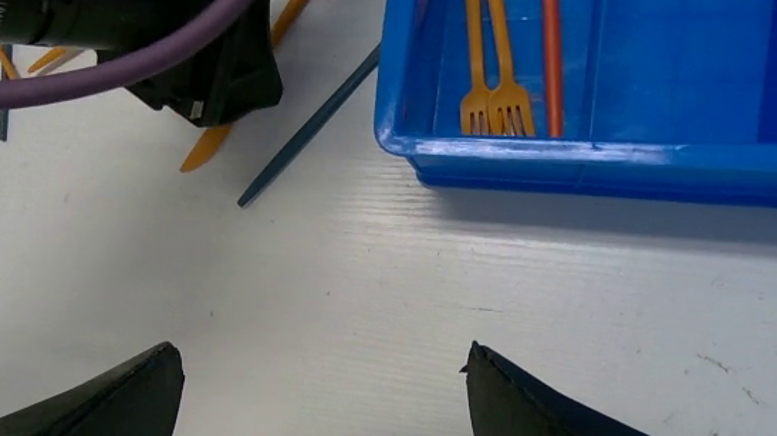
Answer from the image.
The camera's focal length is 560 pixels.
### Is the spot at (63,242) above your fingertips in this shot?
Yes.

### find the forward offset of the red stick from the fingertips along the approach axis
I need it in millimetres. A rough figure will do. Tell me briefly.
Still 218mm.

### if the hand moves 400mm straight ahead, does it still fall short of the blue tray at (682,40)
no

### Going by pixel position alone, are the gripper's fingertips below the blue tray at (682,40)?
Yes.

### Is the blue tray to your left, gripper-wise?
no

